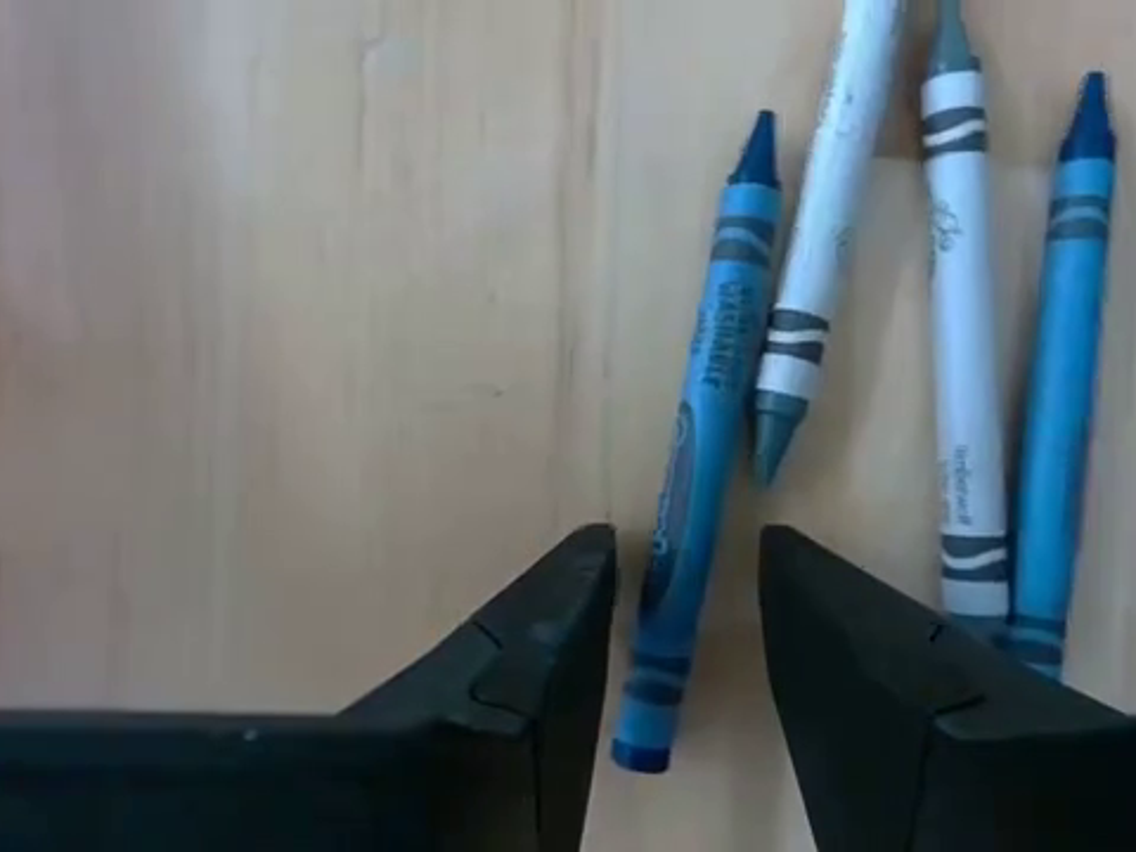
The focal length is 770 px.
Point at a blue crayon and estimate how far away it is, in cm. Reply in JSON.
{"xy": [734, 306], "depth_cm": 10.2}
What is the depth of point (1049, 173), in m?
0.114
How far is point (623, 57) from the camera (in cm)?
10.8
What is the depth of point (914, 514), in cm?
11.2
